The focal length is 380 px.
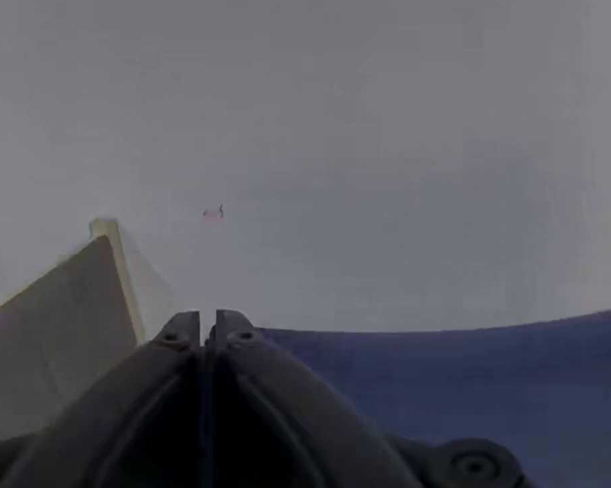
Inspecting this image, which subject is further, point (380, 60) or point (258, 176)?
point (258, 176)

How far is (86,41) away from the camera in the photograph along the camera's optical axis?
25.86 inches

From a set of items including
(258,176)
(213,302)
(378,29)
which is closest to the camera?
(378,29)

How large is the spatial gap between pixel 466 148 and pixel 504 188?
0.127m

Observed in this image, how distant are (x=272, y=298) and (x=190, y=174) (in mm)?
343

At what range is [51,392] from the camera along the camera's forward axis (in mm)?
602

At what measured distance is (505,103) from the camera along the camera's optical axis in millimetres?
677

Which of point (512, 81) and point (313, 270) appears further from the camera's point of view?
point (313, 270)

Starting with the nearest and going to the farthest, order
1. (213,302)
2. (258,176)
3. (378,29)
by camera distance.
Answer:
(378,29) < (258,176) < (213,302)

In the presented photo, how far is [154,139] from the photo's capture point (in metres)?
0.750

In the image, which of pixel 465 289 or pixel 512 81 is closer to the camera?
pixel 512 81

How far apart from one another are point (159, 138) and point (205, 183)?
14.2 centimetres

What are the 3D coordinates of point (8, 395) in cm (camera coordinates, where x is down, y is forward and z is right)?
(29.9, 49.5, -47.8)

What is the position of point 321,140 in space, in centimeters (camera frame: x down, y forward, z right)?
(-20.0, 73.2, 3.5)

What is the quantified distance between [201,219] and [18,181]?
0.557m

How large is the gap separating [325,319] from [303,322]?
53 millimetres

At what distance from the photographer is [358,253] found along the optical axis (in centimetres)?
83.0

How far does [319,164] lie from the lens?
2.470ft

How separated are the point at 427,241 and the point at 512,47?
428mm

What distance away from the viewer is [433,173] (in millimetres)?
747

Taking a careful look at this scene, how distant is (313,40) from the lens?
2.134ft

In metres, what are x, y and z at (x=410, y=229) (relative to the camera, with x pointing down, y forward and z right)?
(-0.023, 0.800, 0.222)

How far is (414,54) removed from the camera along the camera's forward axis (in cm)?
65.2
